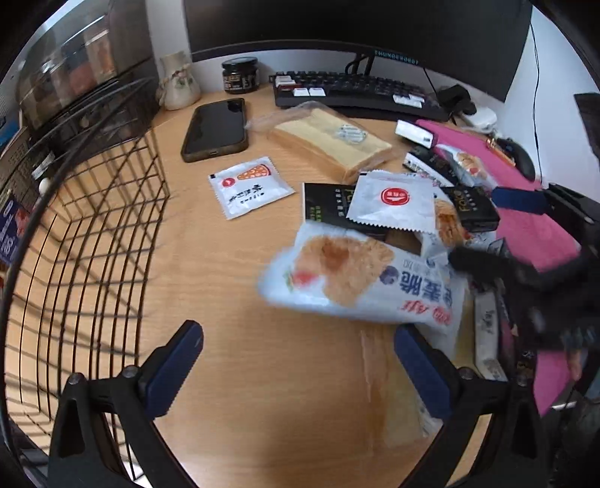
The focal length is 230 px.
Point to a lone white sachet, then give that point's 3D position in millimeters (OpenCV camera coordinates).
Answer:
[249, 186], at (-42, -60, 194)

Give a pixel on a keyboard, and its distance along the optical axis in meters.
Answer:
(356, 93), 0.284 meters

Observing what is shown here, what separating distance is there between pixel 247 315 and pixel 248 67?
39.3 cm

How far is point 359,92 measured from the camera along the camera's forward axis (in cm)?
28.5

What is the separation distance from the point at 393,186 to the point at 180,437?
0.24 metres

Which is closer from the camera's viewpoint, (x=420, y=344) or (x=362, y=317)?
(x=420, y=344)

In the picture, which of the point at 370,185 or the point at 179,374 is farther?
the point at 370,185

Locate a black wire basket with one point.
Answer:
(93,232)

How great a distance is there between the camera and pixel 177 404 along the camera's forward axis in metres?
0.11

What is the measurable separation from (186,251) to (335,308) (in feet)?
0.40

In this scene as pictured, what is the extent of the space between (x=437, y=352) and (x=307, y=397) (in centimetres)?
8.0

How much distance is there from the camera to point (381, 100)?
285mm

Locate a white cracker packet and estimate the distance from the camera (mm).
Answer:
[359, 277], 112 mm

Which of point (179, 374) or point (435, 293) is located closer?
point (179, 374)

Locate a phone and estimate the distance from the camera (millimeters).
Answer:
[217, 127], 243 millimeters

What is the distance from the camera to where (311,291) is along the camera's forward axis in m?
0.11

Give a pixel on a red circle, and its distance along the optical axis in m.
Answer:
(393, 201), 0.155 m

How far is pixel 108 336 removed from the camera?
12.7 cm

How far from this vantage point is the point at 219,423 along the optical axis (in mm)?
107

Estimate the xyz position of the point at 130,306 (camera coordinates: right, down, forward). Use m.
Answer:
(-0.129, 0.039, 0.141)

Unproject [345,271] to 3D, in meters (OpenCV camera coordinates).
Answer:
(0.024, 0.008, 0.115)

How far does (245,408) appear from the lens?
113 millimetres

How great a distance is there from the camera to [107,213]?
0.18m
